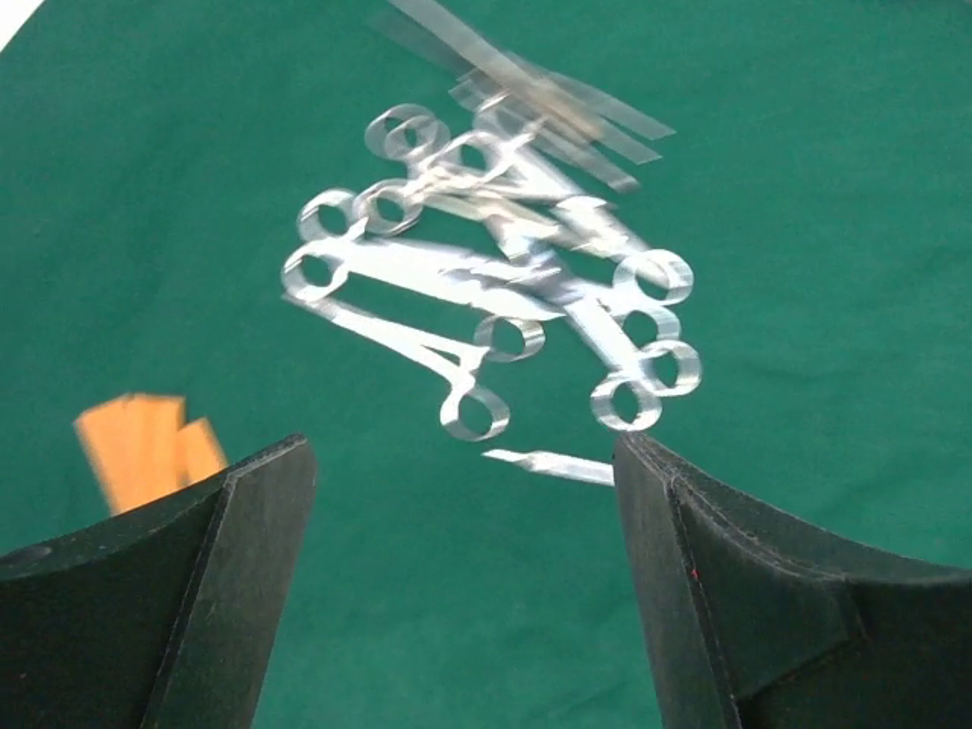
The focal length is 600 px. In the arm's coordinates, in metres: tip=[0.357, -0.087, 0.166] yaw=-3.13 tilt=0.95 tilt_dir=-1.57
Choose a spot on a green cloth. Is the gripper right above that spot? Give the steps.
Green cloth: pixel (463, 599)
Spot straight below the gripper: (469, 430)
Error right in the image ≈ -0.003 m
Error up in the image ≈ -0.083 m
Image right, in the arm's axes = (cos(yaw), sin(yaw)) = (cos(-3.13), sin(-3.13)) = (-1.000, -0.012)
Image up, in the arm's axes = (-sin(yaw), cos(yaw)) = (0.012, -1.000)
Move = error right · image right + error up · image up = -0.003 · (-1.000, -0.012) + (-0.083) · (0.012, -1.000) = (0.002, 0.083) m
Goal = tip + move = (0.357, -0.087) + (0.002, 0.083) = (0.359, -0.004) m
Distance to move = √(0.002² + 0.083²) = 0.083 m
Lined up (within 0.02 m)? 0.083 ≥ 0.02, so no
